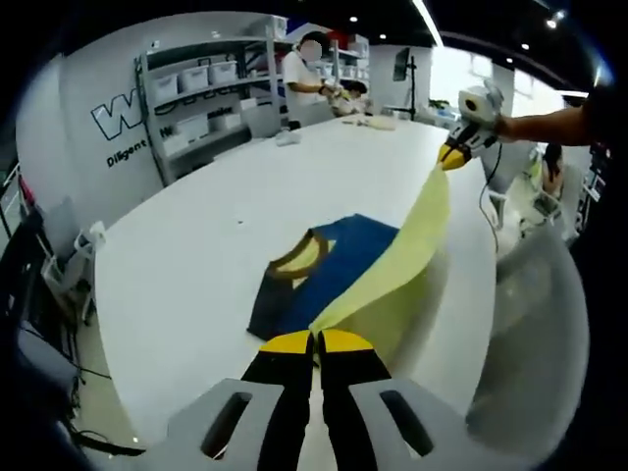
Estimate the camera's range to the surface at (262, 90). Report lengths in centimetres. Digits only. Answer: 245.6
What's the depth of the white table located at (186, 255) in this frame (centimetres)? Digits only. Answer: 41.5
What distance separates the surface at (219, 130) from the camera (centimetres)? Digits only. Answer: 201.7
